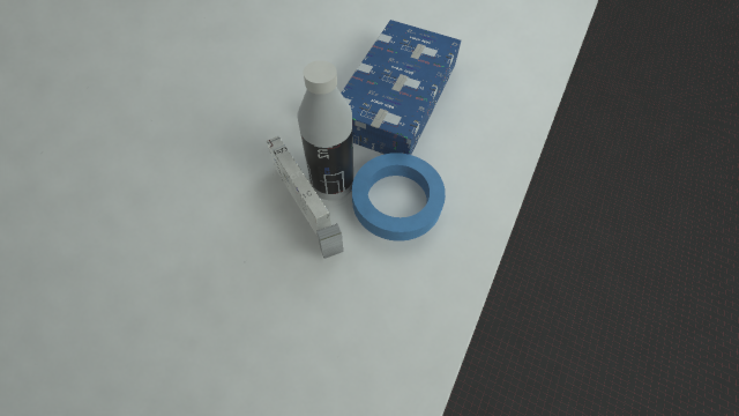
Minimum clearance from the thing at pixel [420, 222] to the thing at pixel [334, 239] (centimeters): 3.5
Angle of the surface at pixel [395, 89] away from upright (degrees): 90
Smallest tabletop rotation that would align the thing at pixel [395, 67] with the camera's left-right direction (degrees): 66
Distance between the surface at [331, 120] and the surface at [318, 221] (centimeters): 10.9
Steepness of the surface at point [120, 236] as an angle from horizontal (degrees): 0
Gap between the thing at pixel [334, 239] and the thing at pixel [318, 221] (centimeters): 0.9
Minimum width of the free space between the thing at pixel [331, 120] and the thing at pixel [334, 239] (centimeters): 5.9
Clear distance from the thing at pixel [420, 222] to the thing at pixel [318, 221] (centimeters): 3.7
